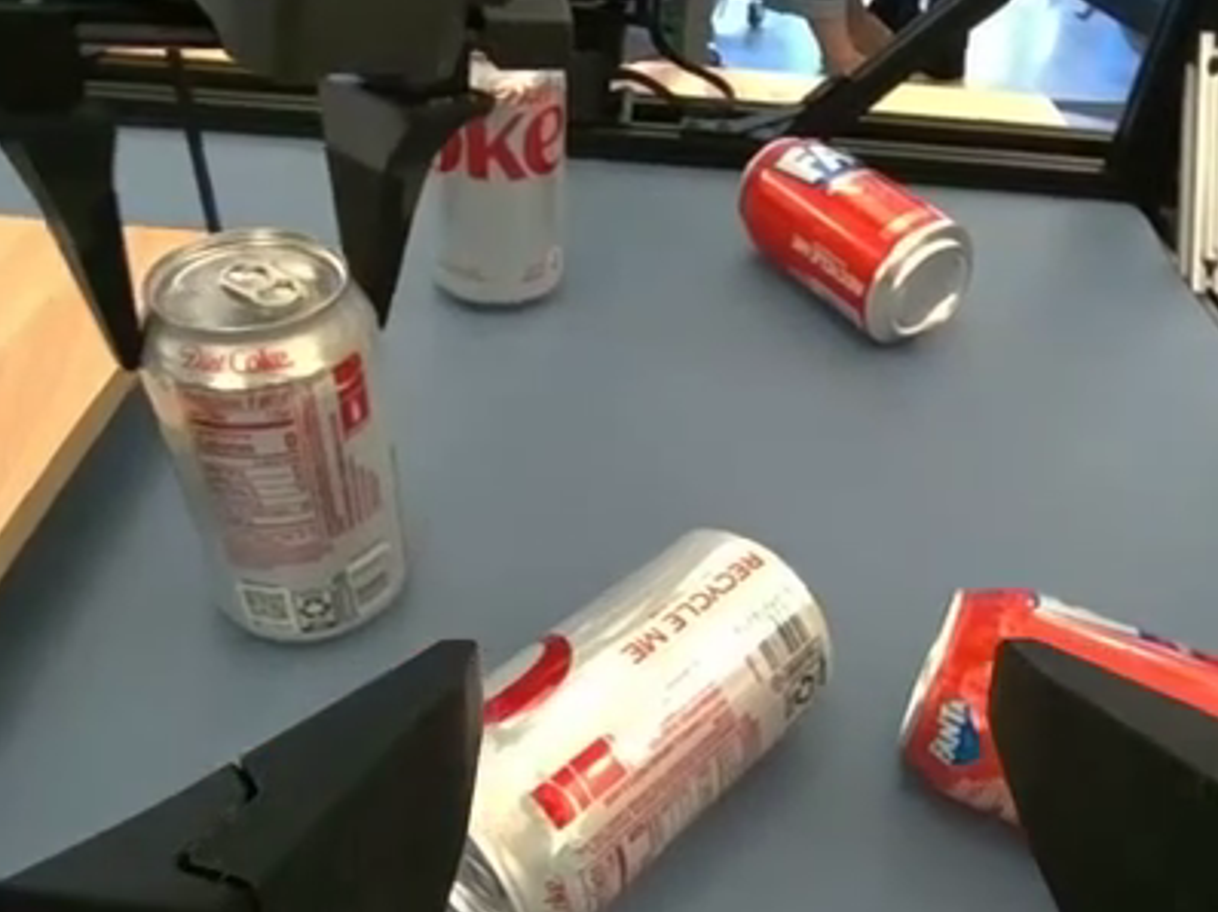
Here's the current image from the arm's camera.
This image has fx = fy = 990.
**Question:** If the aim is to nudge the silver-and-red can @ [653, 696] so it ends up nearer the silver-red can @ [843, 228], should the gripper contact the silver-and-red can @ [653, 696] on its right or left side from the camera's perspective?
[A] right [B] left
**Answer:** [B] left

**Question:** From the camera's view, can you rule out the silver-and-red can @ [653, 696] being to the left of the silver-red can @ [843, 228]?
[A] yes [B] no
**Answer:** [B] no

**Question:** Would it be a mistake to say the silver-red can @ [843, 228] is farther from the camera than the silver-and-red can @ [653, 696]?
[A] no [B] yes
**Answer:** [A] no

